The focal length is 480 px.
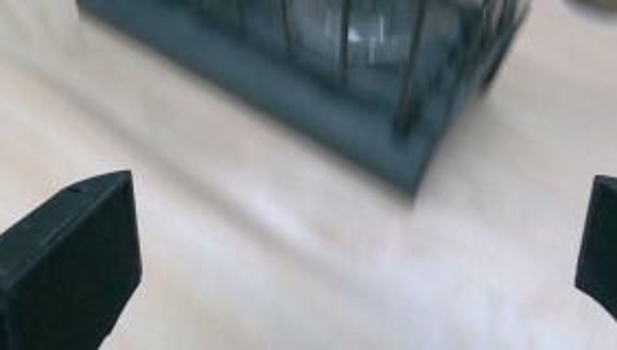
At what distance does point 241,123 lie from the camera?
0.782 feet

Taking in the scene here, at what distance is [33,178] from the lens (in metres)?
0.215

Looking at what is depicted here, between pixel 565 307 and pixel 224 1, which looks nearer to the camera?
pixel 565 307

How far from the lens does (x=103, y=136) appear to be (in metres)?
0.230

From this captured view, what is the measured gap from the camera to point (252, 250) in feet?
0.647

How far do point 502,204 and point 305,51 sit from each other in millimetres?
119

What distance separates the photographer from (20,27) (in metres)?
0.277

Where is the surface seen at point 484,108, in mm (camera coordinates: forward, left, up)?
(254, -95, 36)

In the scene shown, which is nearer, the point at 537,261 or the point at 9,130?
the point at 537,261

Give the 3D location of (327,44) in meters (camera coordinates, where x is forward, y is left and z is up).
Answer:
(0.235, -0.009, 0.065)

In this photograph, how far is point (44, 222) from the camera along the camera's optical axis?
0.070m

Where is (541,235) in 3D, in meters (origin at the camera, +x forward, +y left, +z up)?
(0.208, -0.102, -0.026)

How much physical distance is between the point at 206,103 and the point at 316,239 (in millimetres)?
96

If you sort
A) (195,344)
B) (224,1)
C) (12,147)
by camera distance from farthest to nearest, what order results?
(224,1), (12,147), (195,344)

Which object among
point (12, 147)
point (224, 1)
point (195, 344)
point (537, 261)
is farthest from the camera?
point (224, 1)

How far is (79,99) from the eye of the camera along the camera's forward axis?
24.4cm

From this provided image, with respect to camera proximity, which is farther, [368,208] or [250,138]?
[250,138]

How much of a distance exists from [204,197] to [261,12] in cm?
10.7

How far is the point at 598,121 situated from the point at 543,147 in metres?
0.042

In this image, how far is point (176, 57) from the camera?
0.256 m

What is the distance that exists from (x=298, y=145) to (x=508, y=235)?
0.103 m

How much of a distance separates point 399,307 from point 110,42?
8.41 inches

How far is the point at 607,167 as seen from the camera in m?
0.234
